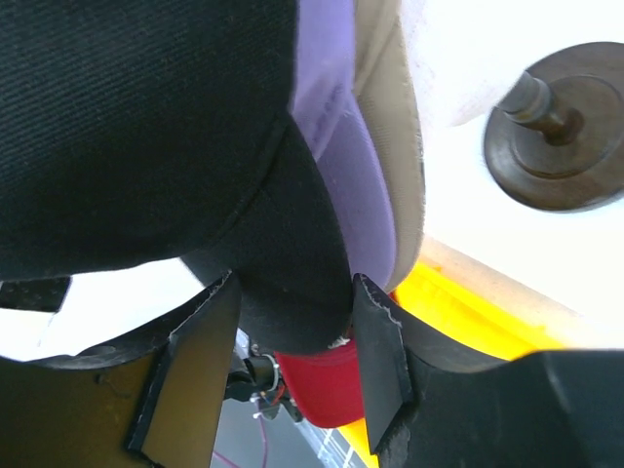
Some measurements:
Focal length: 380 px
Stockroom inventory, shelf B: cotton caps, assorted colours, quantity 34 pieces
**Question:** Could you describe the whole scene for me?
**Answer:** Two dark gripper fingers reach up from the bottom of the view toward a stack of what look like caps in black, lavender and tan, with a red piece below. Behind them are a white surface with a round dark metal fitting, a bright yellow area and some dark equipment with cables. The picture appears tilted.

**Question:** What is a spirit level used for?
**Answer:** It is used to check whether a surface is perfectly horizontal or vertical.

**Question:** What's the spatial distance between point 529,190 and the tan cap located at 389,136? Tell me briefly.
**Answer:** Somewhere around 12.7 inches.

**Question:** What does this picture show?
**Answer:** It shows a gripper's two dark fingers closing in on a group of colourful fabric items that look like cap brims.

**Question:** From where this photo was taken, how far away is point 61,50? Answer in a sentence.
**Answer:** The depth is 2.8 inches.

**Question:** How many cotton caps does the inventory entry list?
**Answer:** 34 pieces

